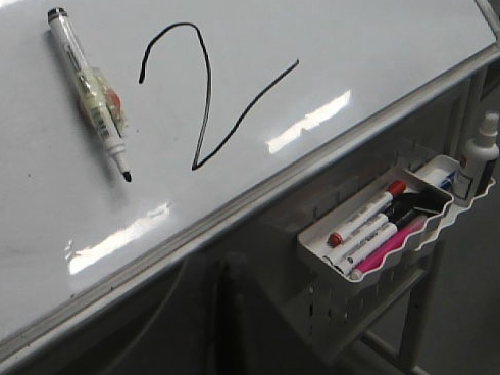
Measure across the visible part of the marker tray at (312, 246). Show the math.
Real size ≈ 9.3 cm
Edge pixels: (353, 195), (400, 260)
Apparent size = √((400 − 353)² + (260 − 195)²) = 80 px
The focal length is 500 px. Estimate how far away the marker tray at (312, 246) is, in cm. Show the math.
Depth = focal length × real size / apparent size = 500 × 9.3 / 80 = 58.1 cm
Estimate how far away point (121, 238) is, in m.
0.363
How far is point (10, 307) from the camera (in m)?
0.322
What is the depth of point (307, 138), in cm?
45.5
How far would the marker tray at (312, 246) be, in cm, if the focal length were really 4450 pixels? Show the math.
Depth = focal length × real size / apparent size = 4450 × 9.3 / 80 = 517.3 cm
